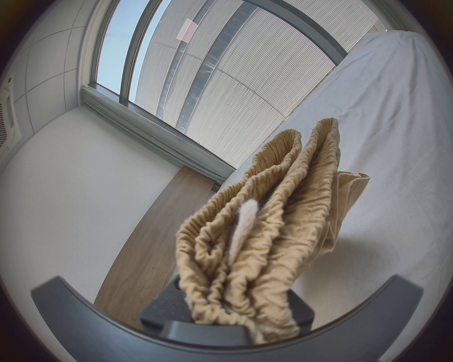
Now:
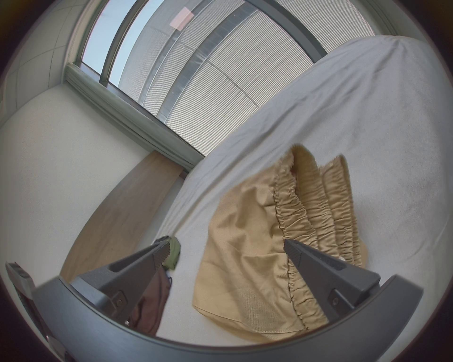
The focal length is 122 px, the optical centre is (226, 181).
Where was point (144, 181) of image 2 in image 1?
[178, 198]
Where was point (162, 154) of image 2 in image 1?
[191, 169]
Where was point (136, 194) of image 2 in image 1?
[172, 212]
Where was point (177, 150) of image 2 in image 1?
[207, 164]
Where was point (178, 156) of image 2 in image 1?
[209, 170]
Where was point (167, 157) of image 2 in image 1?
[197, 171]
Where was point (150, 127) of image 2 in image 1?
[178, 144]
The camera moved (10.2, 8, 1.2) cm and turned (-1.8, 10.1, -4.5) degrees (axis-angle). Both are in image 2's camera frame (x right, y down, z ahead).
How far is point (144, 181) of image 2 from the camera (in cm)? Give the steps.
Match in image 1: (178, 198)
Lens distortion: too large to triangulate
Depth by eye ≈ 96.6 cm
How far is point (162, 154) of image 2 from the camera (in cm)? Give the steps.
Match in image 1: (191, 169)
Lens distortion: too large to triangulate
Depth by eye ≈ 122.9 cm
